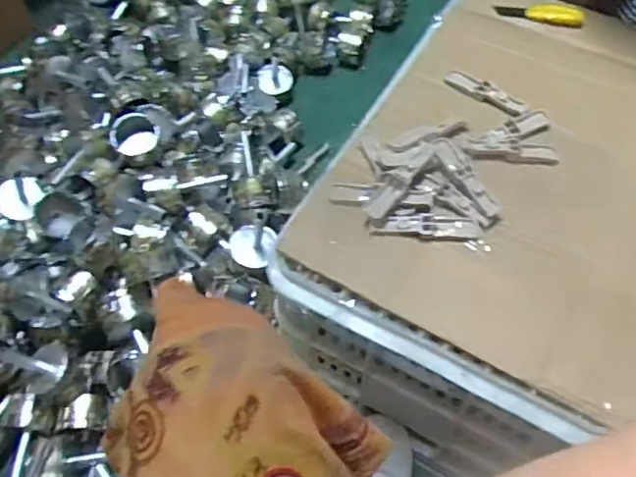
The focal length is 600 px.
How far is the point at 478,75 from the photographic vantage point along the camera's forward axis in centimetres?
69.2

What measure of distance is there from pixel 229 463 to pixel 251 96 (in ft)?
2.661

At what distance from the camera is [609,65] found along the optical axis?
2.282 ft

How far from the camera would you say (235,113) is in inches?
35.89

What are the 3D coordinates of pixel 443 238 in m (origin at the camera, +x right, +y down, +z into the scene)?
(0.117, 0.000, 0.558)

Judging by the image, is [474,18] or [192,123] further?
[192,123]

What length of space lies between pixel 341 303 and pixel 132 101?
48.0cm

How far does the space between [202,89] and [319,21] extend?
305 millimetres

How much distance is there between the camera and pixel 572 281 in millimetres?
544

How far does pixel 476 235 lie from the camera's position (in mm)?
561

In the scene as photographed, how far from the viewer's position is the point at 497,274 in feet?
1.800

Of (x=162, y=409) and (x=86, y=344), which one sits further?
(x=86, y=344)

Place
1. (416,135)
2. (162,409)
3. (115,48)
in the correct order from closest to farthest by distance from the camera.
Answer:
(162,409)
(416,135)
(115,48)

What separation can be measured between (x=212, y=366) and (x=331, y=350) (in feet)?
0.983

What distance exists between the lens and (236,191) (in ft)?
2.674

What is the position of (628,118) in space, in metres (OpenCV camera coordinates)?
(0.335, -0.130, 0.644)

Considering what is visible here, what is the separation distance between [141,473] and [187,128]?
24.50 inches

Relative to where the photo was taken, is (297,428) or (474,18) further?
(474,18)

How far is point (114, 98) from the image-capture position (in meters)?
0.837

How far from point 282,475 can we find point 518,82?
20.84 inches

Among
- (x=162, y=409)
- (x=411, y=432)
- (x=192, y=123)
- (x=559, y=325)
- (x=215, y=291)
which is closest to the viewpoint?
(x=162, y=409)

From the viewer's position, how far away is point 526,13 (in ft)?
2.421

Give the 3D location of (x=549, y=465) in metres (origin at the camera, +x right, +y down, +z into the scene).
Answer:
(0.080, 0.079, 0.207)
